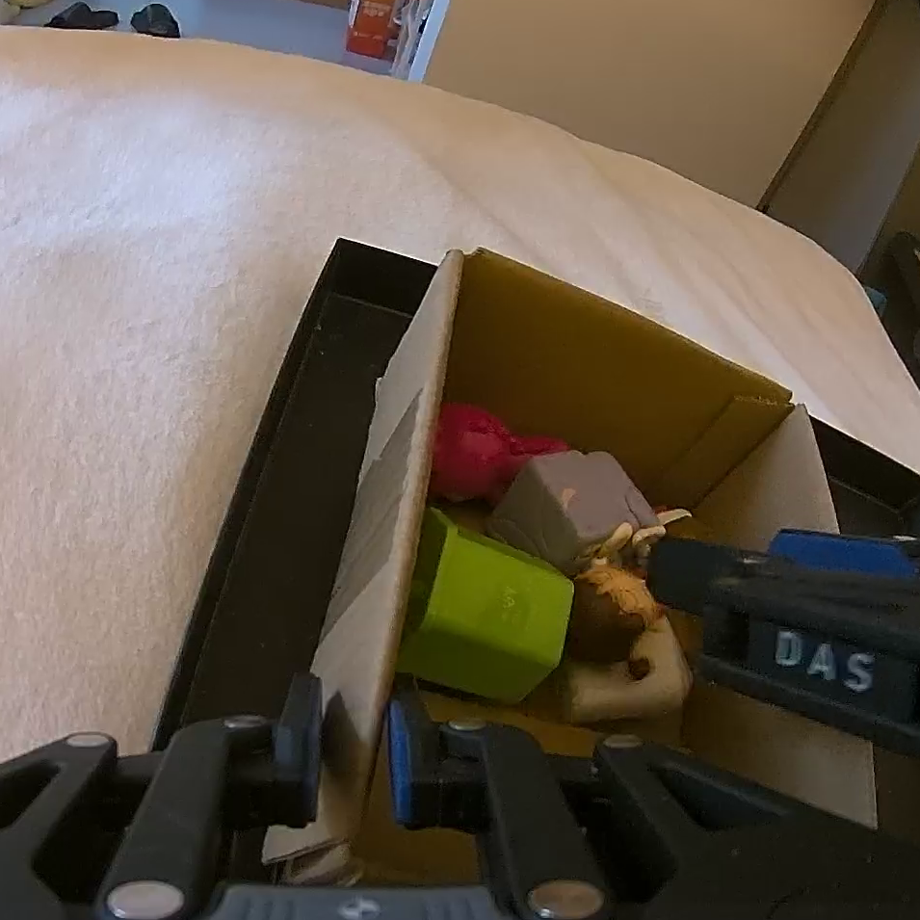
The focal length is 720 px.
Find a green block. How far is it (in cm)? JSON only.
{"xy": [489, 610], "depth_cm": 19.7}
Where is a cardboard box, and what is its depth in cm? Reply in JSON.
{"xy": [709, 436], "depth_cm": 25.2}
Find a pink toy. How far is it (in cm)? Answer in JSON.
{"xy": [479, 454], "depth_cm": 24.4}
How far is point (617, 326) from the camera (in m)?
0.228
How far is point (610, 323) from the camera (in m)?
0.227
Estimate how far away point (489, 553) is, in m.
0.202
